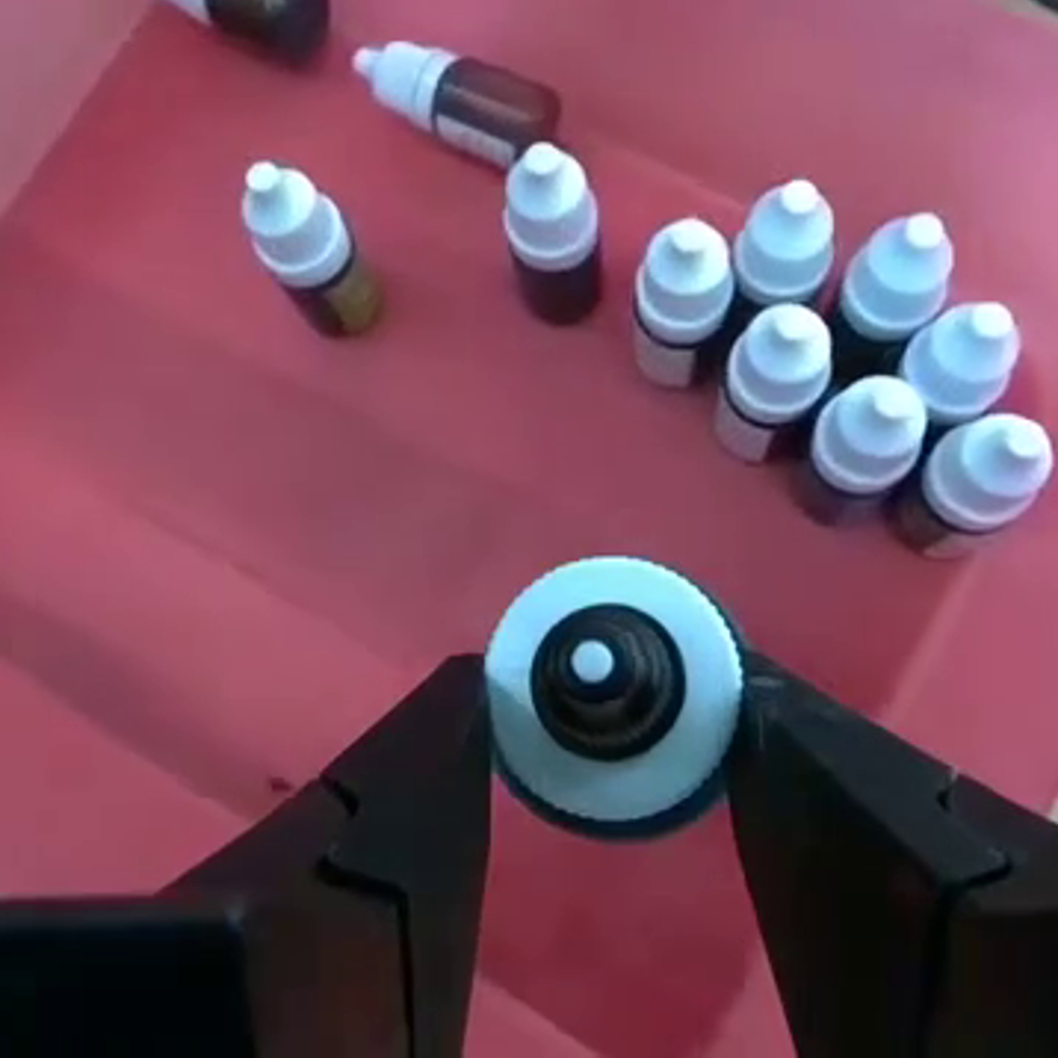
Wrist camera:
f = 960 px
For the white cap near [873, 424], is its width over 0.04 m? no
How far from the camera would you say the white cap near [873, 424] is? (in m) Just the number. 0.158
